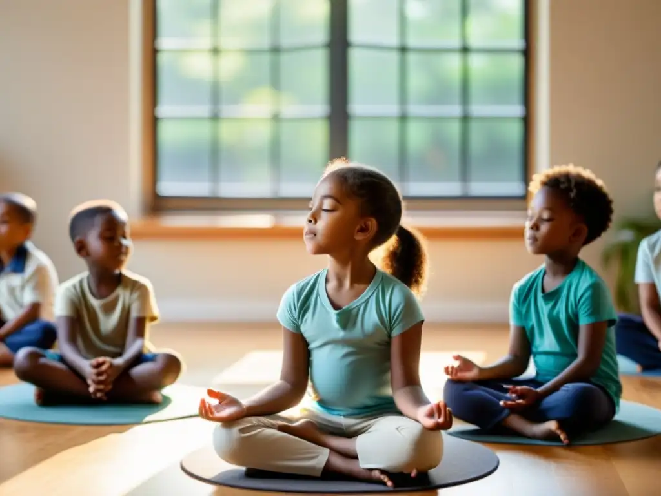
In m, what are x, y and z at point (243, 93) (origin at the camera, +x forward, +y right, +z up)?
(5.46, -0.46, 0.81)

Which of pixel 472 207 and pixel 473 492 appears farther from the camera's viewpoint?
pixel 472 207

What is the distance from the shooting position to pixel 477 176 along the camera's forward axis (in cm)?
546

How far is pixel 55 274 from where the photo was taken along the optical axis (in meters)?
3.69

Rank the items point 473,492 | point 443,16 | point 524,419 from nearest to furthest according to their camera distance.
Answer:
point 473,492 < point 524,419 < point 443,16

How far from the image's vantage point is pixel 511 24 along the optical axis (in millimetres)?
5422

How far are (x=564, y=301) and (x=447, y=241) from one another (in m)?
2.66

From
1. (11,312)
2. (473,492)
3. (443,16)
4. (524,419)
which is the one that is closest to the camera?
(473,492)

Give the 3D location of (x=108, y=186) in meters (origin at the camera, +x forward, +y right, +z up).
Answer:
(5.23, -1.11, 0.31)

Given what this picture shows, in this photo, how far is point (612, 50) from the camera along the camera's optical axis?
5098mm

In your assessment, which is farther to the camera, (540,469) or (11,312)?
(11,312)

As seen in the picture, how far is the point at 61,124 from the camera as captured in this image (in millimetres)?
5215

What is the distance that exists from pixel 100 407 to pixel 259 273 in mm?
2477

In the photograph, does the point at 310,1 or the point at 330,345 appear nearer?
the point at 330,345

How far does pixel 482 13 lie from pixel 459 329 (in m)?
1.71

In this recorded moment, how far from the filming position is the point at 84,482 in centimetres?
196

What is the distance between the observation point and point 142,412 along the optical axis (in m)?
2.68

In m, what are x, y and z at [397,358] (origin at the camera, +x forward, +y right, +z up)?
(2.03, 0.13, -0.22)

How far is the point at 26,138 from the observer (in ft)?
17.1

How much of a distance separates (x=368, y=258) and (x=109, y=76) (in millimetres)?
3393

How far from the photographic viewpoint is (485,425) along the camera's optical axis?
2432mm

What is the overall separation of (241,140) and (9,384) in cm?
255

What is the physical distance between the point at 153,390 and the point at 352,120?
2918 mm
